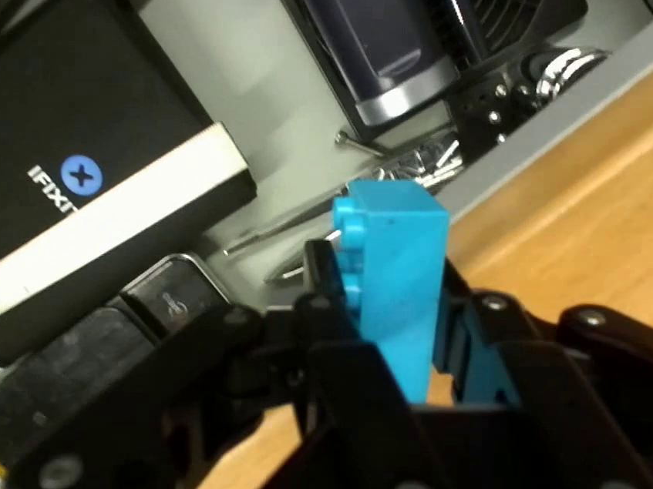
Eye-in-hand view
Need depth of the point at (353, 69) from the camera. Approximately 9.7 inches.
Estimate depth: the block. Approximately 5.7 inches.
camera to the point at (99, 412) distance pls Approximately 3.5 inches.
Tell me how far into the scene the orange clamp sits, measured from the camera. There isn't an orange clamp in this view.
